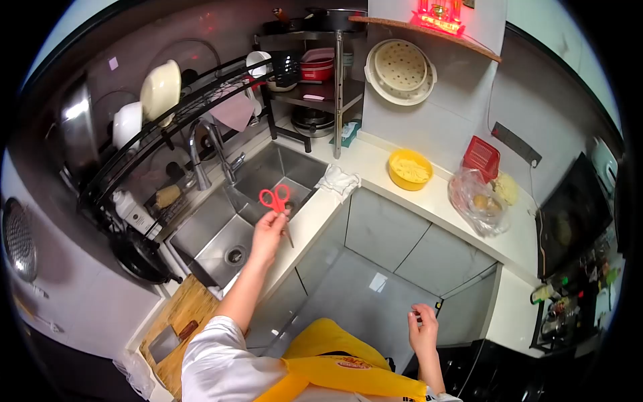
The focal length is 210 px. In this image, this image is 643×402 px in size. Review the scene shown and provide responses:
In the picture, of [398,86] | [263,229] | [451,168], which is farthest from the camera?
[451,168]

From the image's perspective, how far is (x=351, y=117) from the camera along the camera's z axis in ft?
3.848

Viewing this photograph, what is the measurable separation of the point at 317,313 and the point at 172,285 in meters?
1.112

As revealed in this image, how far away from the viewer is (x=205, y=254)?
93.0 cm

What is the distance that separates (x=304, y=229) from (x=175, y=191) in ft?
1.702

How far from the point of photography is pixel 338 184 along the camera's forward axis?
85.5cm

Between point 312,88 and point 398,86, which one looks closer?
point 398,86

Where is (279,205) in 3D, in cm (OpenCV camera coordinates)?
(-8.5, -0.2, 46.1)

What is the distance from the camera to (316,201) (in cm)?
80.9

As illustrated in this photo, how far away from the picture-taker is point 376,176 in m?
1.044

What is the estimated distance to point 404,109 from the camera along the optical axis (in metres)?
0.798

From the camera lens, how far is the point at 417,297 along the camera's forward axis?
1.289m

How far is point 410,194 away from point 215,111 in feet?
3.527

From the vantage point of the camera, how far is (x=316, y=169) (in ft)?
4.757

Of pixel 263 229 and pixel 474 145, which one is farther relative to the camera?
pixel 474 145

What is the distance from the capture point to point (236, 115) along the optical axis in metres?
0.788

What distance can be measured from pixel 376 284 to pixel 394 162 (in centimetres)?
96.2

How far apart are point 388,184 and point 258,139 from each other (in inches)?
29.35

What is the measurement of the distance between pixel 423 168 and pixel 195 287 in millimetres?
1043

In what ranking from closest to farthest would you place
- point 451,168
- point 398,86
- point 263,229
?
point 263,229
point 398,86
point 451,168

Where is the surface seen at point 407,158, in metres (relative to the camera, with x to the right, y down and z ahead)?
(0.421, -0.223, 0.883)

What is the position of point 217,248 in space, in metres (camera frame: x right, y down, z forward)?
(-0.511, 0.212, 0.950)
